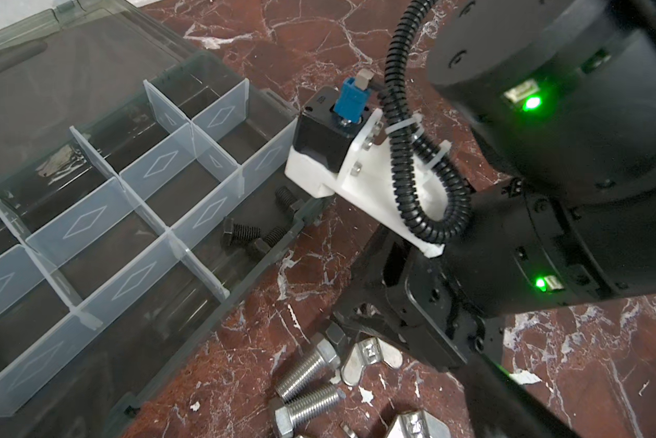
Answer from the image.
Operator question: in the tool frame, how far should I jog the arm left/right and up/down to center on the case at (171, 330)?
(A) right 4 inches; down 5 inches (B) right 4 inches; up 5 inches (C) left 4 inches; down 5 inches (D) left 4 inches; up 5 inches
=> C
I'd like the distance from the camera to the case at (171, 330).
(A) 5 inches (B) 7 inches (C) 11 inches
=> C
